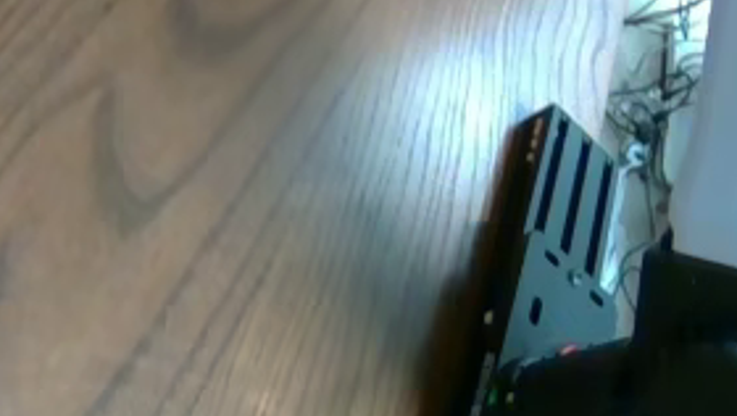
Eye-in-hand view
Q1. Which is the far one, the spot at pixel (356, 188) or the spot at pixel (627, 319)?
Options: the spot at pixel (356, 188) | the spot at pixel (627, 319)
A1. the spot at pixel (627, 319)

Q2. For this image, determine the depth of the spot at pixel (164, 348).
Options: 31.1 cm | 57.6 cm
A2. 31.1 cm

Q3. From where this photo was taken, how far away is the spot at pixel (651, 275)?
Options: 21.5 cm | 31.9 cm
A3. 31.9 cm

